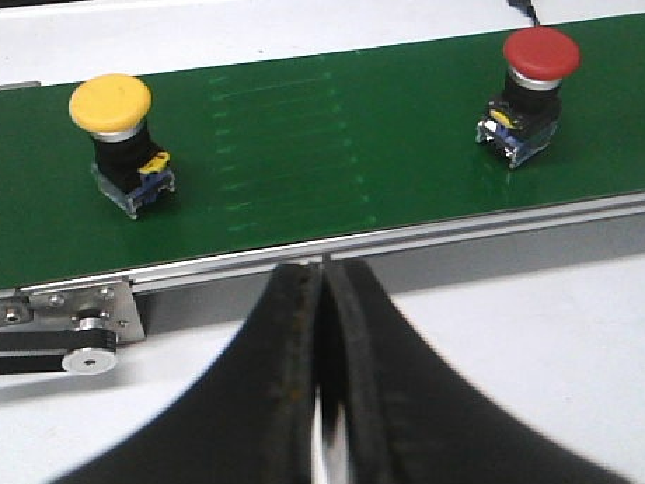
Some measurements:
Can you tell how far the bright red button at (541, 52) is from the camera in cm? approx. 36.0 centimeters
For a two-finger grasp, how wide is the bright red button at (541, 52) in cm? approx. 3.8 centimeters
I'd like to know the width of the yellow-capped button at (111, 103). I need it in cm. approx. 3.8 centimeters
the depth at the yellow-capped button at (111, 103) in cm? approx. 33.2 centimeters
